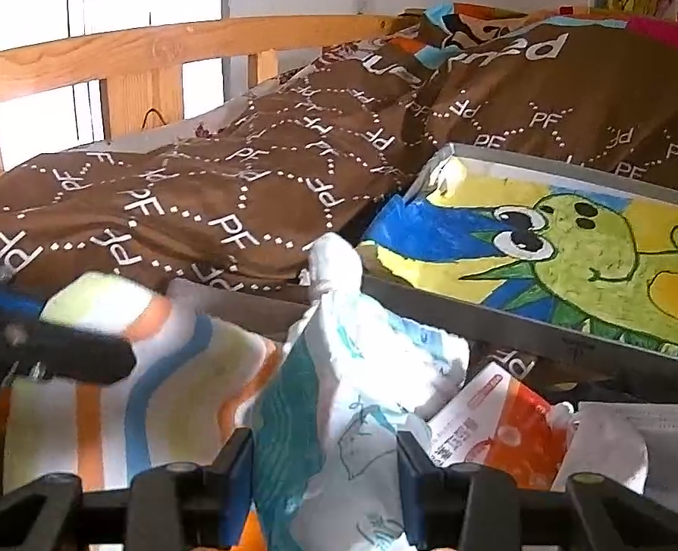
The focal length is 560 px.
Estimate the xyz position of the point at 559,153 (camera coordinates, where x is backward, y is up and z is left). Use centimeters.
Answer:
(-58.0, 13.7, -24.3)

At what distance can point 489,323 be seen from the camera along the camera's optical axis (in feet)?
1.244

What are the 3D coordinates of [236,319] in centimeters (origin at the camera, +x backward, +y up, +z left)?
(-33.7, -2.6, 6.2)

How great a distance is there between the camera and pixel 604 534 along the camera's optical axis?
0.066 m

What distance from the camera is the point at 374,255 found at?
1.344ft

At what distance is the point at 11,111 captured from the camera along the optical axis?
52.7 centimetres

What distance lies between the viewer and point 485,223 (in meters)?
0.522

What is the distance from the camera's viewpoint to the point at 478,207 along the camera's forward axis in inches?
21.42

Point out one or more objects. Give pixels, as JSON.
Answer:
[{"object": "window", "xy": [72, 1]}]

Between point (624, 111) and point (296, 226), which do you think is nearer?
point (296, 226)

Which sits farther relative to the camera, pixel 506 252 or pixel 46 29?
pixel 46 29

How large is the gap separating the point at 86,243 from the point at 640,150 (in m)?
0.560

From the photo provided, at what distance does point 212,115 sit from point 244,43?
146 mm

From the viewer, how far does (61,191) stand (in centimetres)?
41.7

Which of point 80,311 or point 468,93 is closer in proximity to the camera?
point 80,311

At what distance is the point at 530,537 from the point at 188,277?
337 mm

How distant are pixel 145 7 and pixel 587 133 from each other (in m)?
1.722

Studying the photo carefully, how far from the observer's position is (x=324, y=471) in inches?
4.73
